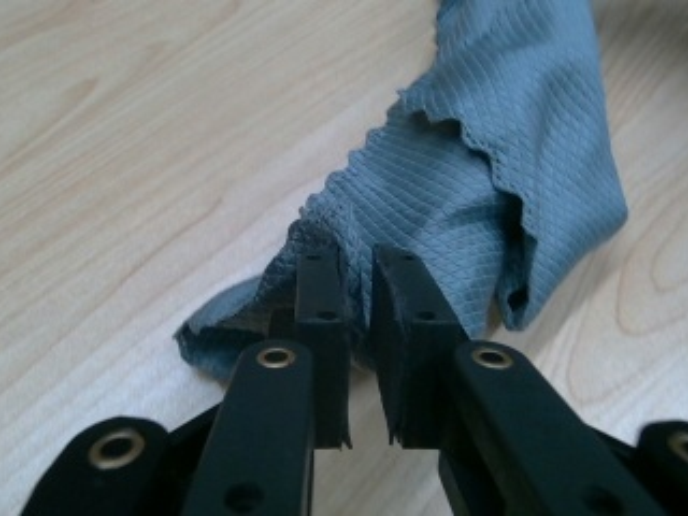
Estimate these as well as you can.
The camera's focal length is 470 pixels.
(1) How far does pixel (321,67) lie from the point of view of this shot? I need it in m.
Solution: Approximately 0.210 m.
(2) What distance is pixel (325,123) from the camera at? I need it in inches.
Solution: The depth is 7.5 in.
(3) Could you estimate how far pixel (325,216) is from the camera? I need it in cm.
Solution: About 12.1 cm.
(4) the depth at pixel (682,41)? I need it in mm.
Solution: I'd say 225 mm.
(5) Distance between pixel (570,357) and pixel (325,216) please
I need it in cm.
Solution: It's about 8.7 cm.
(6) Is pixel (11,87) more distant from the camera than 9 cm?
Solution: Yes.
